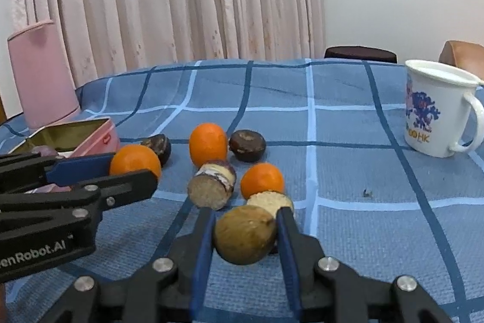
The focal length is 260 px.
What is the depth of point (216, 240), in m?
0.105
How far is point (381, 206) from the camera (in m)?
0.193
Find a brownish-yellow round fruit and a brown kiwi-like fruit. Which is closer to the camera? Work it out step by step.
Brownish-yellow round fruit: at (245, 234), depth ≈ 10.3 cm
Brown kiwi-like fruit: at (247, 144), depth ≈ 26.9 cm
Compare the depths: 10.3 < 26.9
Answer: brownish-yellow round fruit
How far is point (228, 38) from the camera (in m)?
1.557
